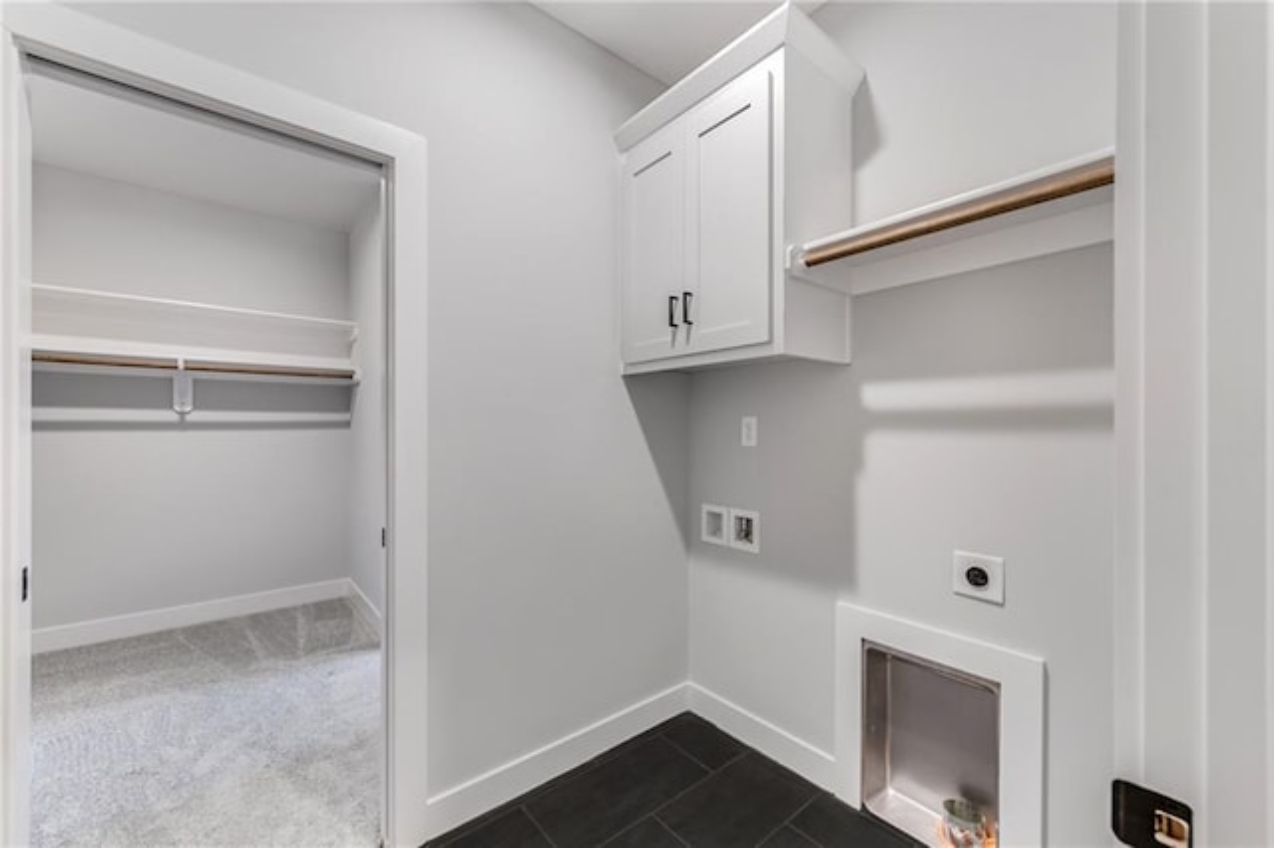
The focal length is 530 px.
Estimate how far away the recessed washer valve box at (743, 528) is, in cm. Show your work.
Opposite edges: (744, 510), (744, 550)
Physical size ≈ 15.9 cm
Size in pixels = 550 - 510 = 40 px
Depth = focal length * physical size / size in pixels = 530 * 15.9 / 40 = 210.7 cm
